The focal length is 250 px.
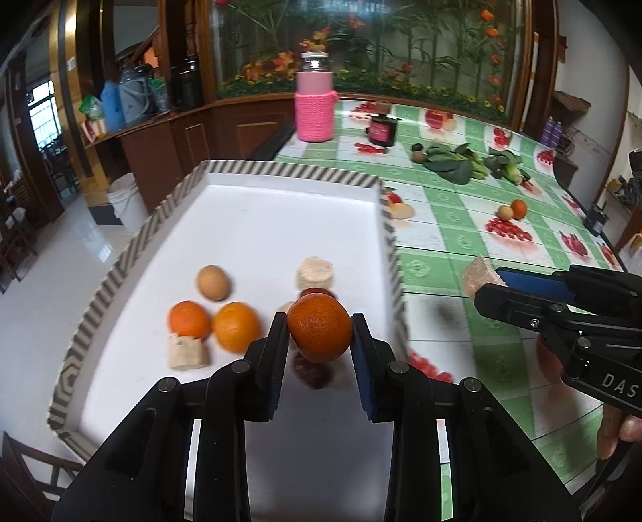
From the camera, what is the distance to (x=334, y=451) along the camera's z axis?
0.376 feet

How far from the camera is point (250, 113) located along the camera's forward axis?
1.097m

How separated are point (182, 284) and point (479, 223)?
0.350 metres

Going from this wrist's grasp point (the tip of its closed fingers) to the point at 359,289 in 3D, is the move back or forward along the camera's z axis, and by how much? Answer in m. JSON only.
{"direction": "forward", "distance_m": 0.071}

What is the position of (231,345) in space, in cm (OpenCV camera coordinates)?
(-5.4, 5.2, 14.2)

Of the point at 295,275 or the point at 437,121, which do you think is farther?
the point at 437,121

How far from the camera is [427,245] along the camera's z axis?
246 mm

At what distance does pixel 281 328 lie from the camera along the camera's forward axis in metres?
0.102

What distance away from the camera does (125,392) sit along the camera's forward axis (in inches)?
4.64

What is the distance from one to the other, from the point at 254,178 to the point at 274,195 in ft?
0.112

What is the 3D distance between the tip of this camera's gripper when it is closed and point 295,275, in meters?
0.082

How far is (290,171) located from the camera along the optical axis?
10.92 inches

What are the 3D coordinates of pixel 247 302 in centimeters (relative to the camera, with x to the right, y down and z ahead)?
(-5.5, 3.1, 18.5)

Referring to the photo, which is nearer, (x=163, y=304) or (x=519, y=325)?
(x=519, y=325)

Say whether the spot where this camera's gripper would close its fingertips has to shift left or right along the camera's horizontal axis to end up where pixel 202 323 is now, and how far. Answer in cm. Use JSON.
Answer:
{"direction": "left", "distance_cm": 7.8}

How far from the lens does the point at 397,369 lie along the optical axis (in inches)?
3.00

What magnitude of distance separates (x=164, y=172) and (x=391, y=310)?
4.918 ft

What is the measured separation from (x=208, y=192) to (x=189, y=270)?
0.128 m

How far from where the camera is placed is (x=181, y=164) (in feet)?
3.831

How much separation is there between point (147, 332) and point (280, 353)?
13.6 cm

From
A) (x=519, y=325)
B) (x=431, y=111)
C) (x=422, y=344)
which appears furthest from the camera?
(x=431, y=111)

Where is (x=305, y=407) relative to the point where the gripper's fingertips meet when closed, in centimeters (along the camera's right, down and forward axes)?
(-0.7, 5.5, 0.4)

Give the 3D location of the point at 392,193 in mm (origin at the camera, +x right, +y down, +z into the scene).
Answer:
(101, -94, 316)

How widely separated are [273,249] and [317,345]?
142mm

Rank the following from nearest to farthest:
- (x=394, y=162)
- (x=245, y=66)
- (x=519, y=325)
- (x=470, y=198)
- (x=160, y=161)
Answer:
(x=519, y=325) → (x=470, y=198) → (x=394, y=162) → (x=245, y=66) → (x=160, y=161)

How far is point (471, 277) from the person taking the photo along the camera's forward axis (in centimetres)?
12.2

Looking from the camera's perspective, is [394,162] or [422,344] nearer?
[422,344]
